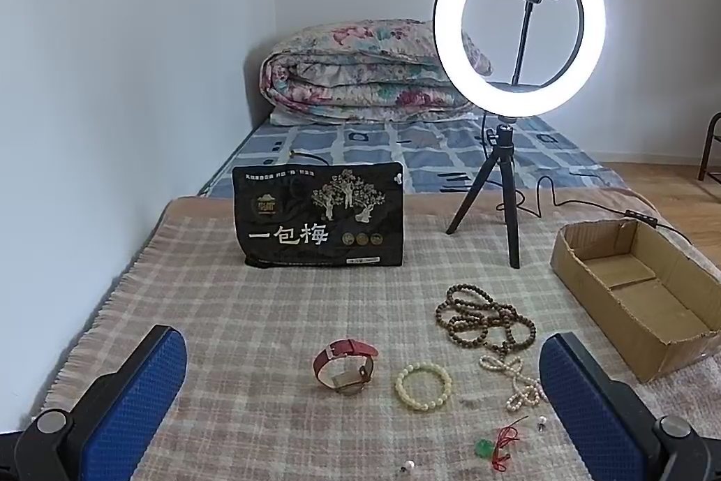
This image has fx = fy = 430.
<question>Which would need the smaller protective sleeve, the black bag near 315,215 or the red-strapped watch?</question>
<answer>The red-strapped watch</answer>
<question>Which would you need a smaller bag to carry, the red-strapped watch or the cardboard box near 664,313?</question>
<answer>The red-strapped watch</answer>
